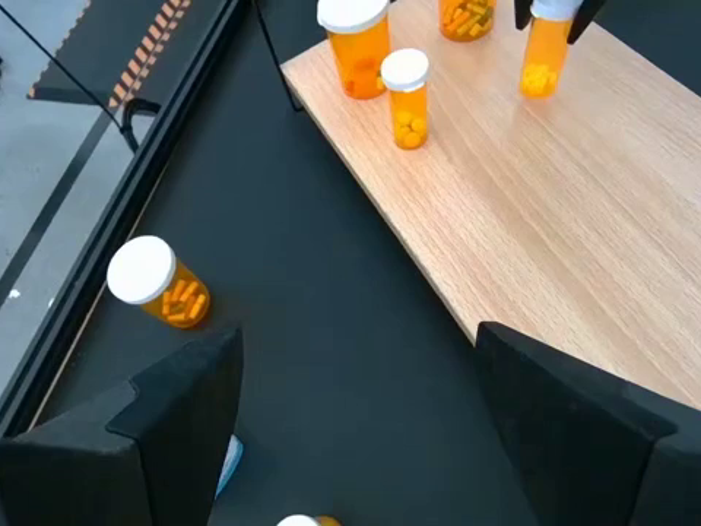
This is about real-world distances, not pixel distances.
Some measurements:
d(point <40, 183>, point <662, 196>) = 189 centimetres.
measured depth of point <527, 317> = 26 centimetres.
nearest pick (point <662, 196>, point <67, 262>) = Point <662, 196>.
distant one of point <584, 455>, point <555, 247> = Point <555, 247>.
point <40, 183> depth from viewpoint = 163 centimetres.
